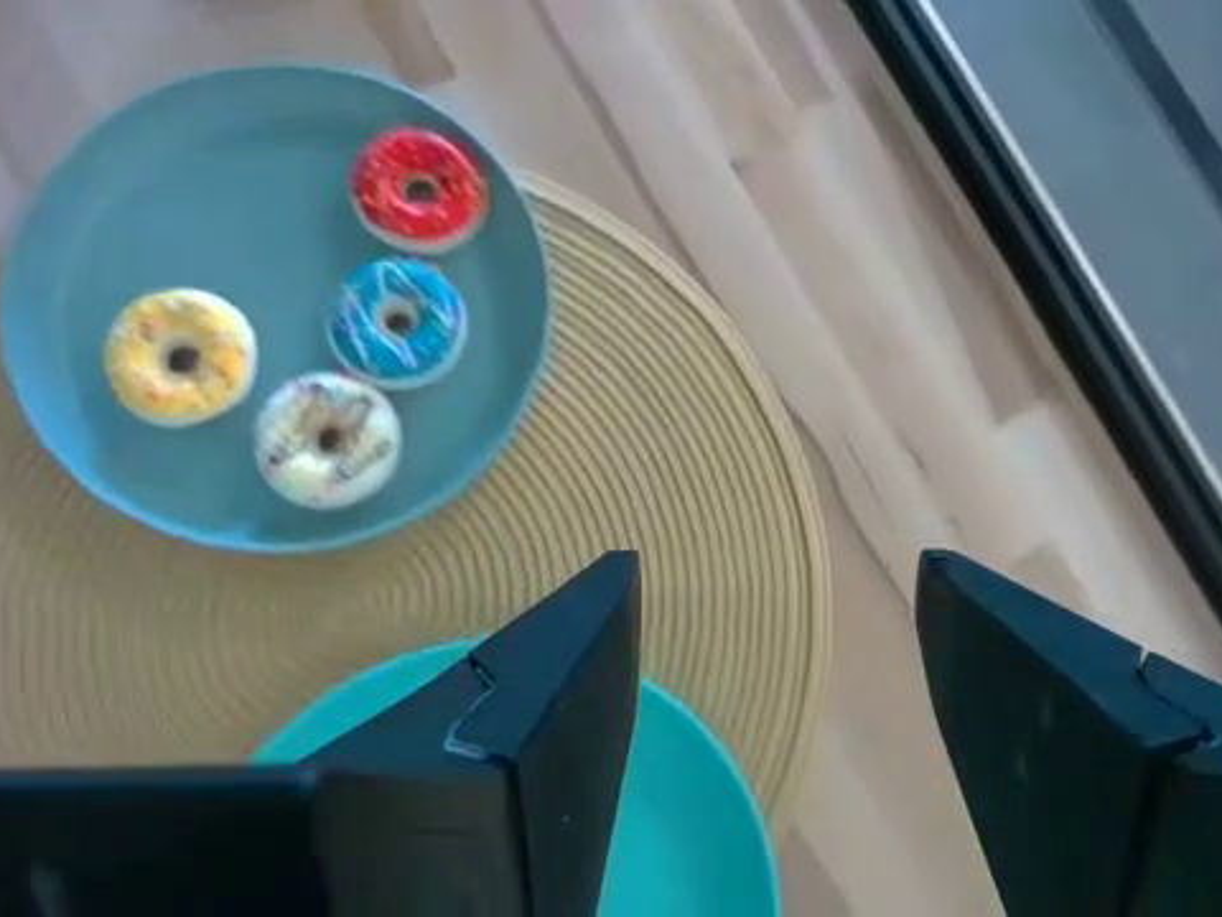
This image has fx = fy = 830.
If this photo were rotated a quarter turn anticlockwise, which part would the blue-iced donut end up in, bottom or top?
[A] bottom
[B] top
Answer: A
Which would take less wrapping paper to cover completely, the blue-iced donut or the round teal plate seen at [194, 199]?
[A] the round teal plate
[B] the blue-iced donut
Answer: B
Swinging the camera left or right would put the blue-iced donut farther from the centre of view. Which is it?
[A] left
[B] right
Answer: B
